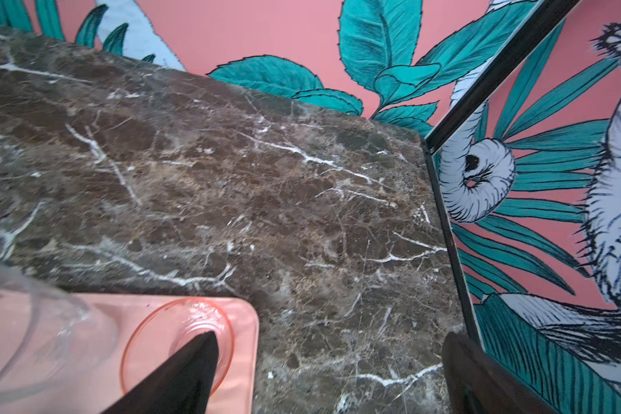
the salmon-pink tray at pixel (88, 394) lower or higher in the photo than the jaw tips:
lower
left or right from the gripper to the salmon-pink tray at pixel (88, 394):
left
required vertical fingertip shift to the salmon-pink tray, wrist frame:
down 6.6 in
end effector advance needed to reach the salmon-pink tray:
2.9 in
